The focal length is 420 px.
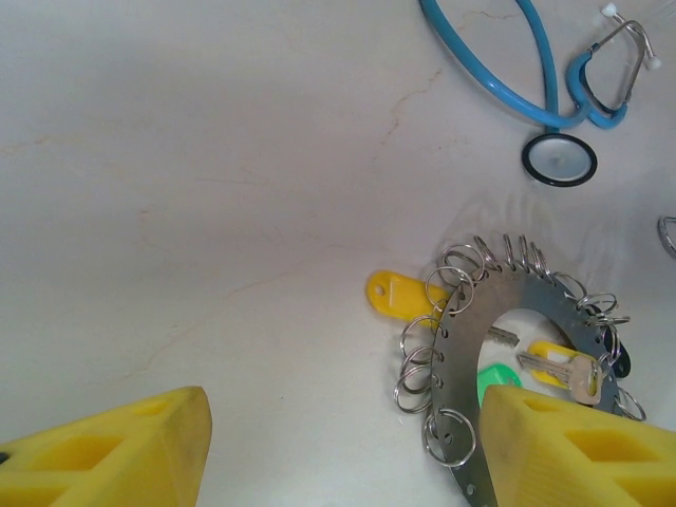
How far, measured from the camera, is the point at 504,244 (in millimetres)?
243

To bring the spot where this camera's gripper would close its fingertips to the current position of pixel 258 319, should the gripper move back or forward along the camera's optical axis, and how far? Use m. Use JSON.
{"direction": "forward", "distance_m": 0.070}

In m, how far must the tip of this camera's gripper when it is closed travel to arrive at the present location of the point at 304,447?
0.075

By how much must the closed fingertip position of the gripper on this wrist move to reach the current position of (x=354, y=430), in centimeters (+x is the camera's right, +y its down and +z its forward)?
(0.5, 3.7, 7.3)

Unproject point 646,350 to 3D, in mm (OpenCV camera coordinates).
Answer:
(207, 65, 276)

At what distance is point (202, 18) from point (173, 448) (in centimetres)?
19.4

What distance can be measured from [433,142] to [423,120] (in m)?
0.014

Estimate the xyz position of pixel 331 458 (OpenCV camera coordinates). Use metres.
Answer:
(-0.003, 0.079, 0.159)

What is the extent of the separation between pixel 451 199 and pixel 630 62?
33.1 centimetres

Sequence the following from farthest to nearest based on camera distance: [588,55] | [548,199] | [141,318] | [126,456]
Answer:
[588,55], [548,199], [141,318], [126,456]

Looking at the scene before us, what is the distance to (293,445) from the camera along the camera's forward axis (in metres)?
0.154

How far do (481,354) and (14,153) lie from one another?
0.701ft

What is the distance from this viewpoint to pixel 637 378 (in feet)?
0.856

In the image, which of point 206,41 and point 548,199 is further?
point 548,199

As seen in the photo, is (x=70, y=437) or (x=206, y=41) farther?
(x=206, y=41)

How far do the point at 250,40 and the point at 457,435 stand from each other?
0.209 m

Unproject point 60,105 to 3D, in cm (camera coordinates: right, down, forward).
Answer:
(-10.5, -5.6, 15.5)

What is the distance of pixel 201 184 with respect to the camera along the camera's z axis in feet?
0.559

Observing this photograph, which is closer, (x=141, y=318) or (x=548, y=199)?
(x=141, y=318)

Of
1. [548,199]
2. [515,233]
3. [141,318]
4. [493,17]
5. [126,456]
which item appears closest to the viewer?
[126,456]

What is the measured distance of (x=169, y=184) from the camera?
16.4 centimetres

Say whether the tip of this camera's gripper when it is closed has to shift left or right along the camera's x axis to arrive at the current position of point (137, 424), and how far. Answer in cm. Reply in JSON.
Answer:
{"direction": "left", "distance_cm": 3.8}

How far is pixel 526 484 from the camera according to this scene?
0.073 m

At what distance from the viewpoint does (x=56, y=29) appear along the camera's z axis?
0.163 m

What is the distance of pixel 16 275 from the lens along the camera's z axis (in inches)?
5.21

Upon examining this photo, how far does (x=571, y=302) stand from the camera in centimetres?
23.7

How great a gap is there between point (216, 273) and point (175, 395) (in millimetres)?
80
